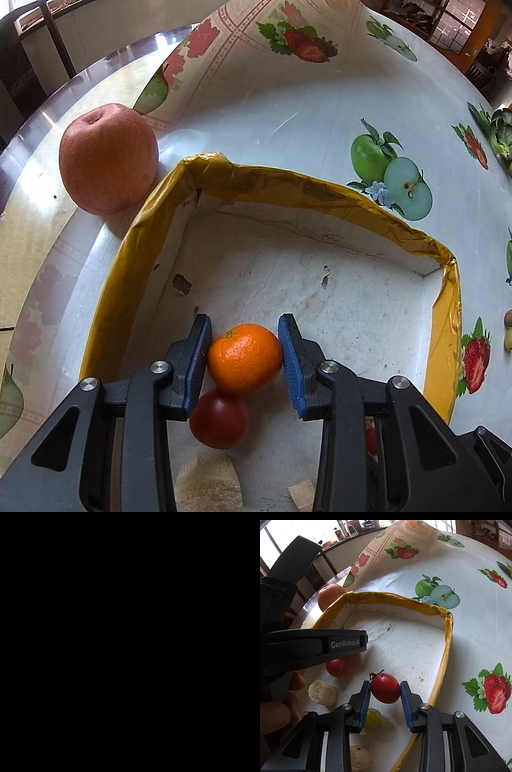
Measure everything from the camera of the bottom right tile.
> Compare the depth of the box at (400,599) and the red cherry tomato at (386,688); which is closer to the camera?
the red cherry tomato
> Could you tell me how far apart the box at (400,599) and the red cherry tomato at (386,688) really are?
approximately 4.9 inches
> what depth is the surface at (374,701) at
approximately 5.4 inches
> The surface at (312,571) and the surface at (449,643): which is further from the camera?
the surface at (312,571)
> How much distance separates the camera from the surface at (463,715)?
approximately 2.4 inches
